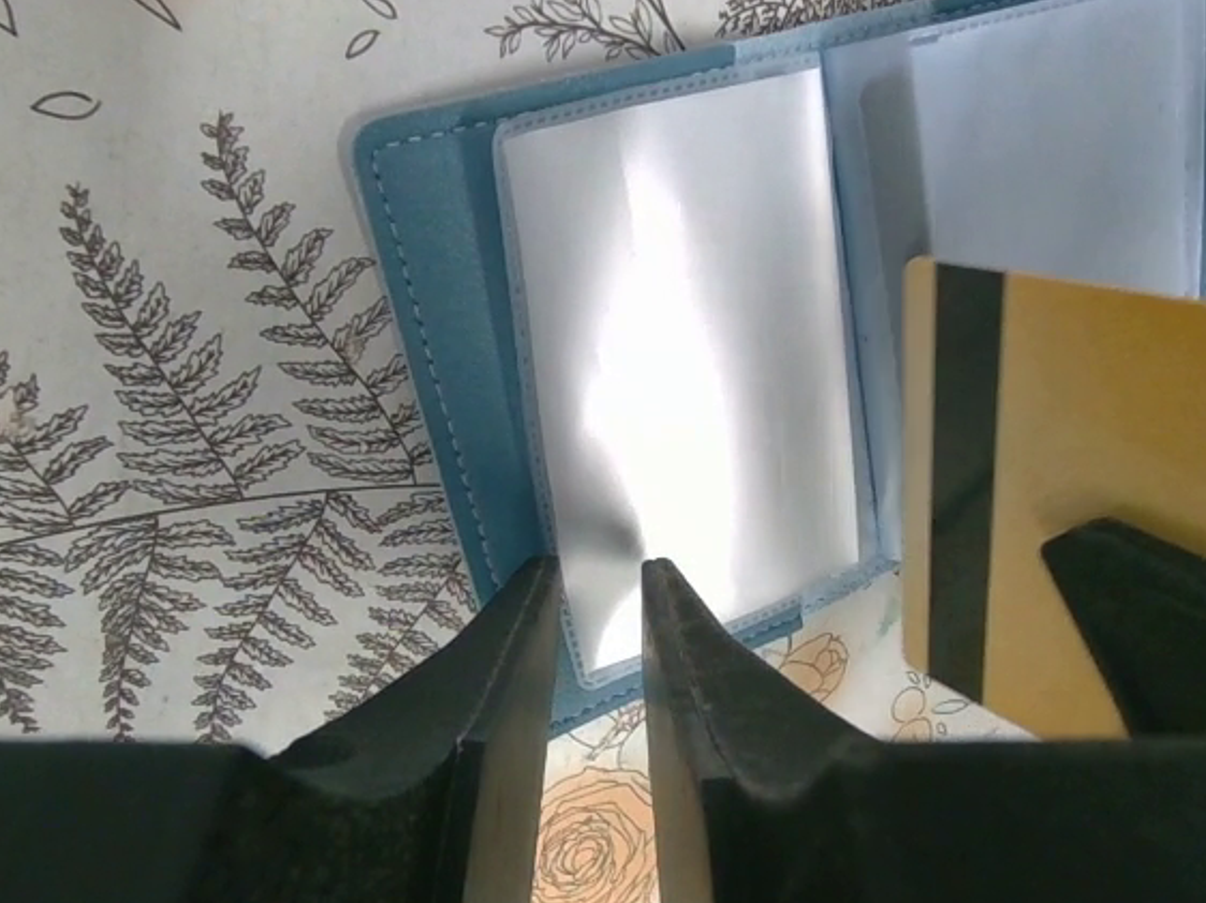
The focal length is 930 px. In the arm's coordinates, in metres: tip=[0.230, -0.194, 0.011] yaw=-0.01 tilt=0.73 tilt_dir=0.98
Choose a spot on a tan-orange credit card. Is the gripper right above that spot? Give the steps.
Tan-orange credit card: pixel (1074, 380)
Going straight down, the gripper lands at: (585, 563)
Gap right in the picture ≈ 0.061 m
Gap up in the picture ≈ 0.034 m
Picture right, in the arm's axes = (cos(yaw), sin(yaw)) = (cos(-0.01), sin(-0.01)) = (1.000, -0.010)
Picture up, in the arm's axes = (-sin(yaw), cos(yaw)) = (0.010, 1.000)
Move = gap right * picture right + gap up * picture up = 0.061 * (1.000, -0.010) + 0.034 * (0.010, 1.000) = (0.061, 0.033) m
Goal = tip + move = (0.230, -0.194) + (0.061, 0.033) = (0.291, -0.161) m
Distance to move = sqrt(0.061^2 + 0.033^2) = 0.069 m
Lined up (within 0.02 m)? 0.069 >= 0.02, so no
